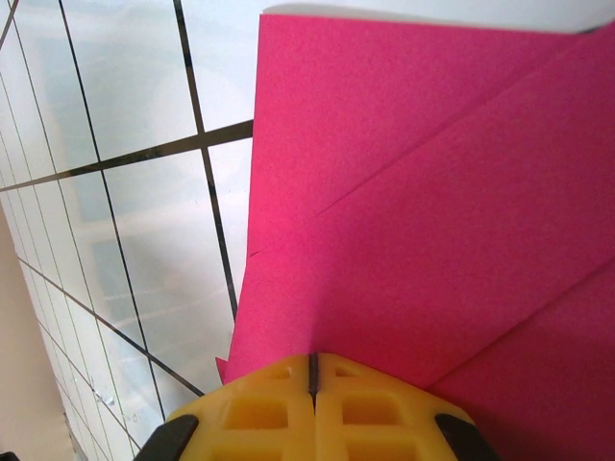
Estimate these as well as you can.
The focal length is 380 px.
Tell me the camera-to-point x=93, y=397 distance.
I'd say 37.5 cm.
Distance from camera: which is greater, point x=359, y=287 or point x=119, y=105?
Point x=119, y=105, it's more distant.
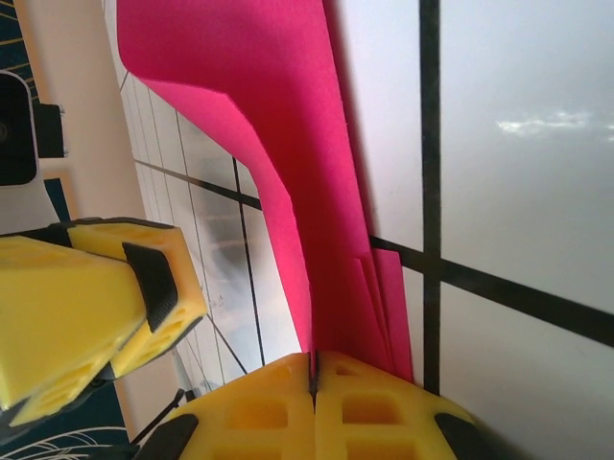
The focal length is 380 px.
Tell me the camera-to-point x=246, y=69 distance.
I'd say 9.1 cm.
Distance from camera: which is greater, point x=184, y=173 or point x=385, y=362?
Point x=184, y=173, it's more distant.
